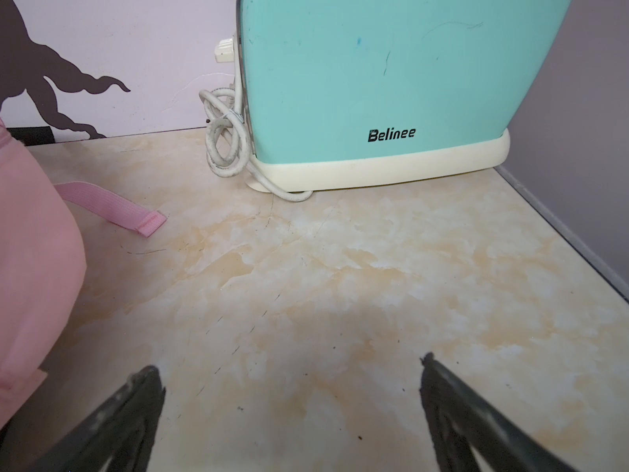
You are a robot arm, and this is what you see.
What distance is point x=356, y=144 from the camera at?
Answer: 25.0 cm
Quick sanity check: point x=292, y=348 more than 37 cm out from the camera? Reply YES or NO.
Answer: NO
Between point x=148, y=402 and point x=170, y=438, how far is it?
Answer: 9.2 cm
What is the distance between point x=356, y=144 and point x=312, y=299, measured point to point?
Answer: 13.9 cm
